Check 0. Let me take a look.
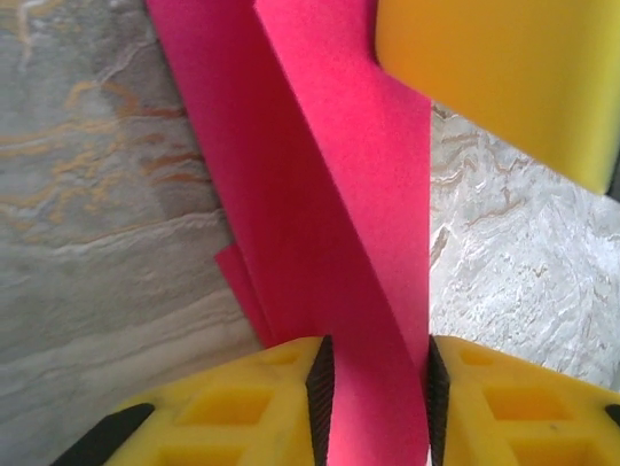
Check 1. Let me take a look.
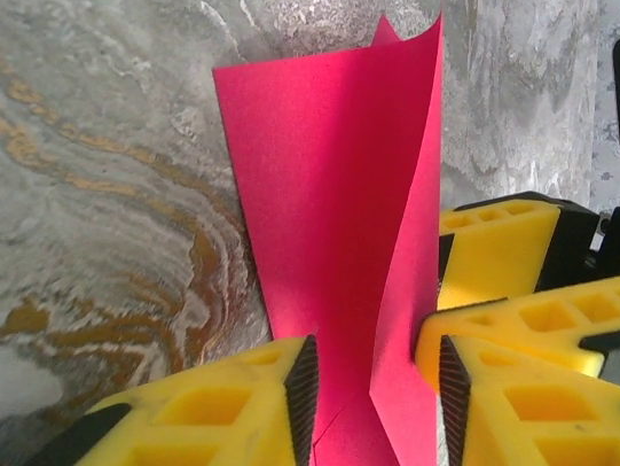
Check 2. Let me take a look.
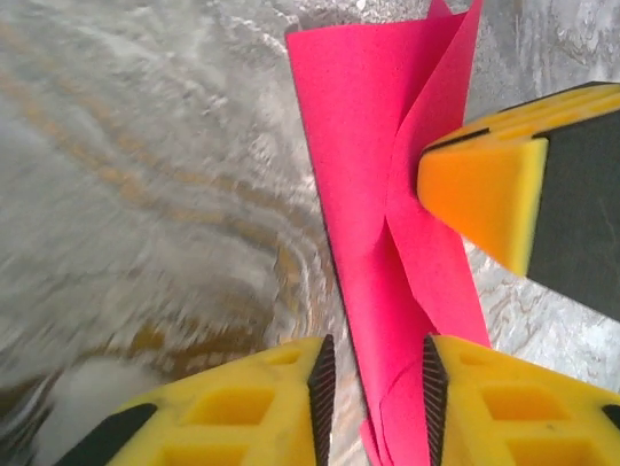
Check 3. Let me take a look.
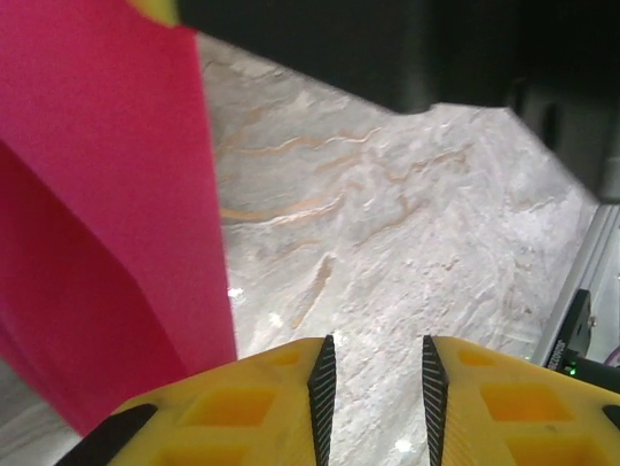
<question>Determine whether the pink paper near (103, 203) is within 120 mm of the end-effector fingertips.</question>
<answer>yes</answer>
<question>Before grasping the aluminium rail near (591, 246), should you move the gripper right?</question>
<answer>yes</answer>
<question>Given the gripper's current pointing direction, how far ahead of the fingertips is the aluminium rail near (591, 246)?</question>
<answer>roughly 328 mm</answer>
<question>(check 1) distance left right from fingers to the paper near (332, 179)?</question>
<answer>11 mm to the left</answer>
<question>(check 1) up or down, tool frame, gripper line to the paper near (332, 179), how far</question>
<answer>27 mm up</answer>
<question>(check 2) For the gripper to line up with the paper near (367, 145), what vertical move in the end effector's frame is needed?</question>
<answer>32 mm up</answer>
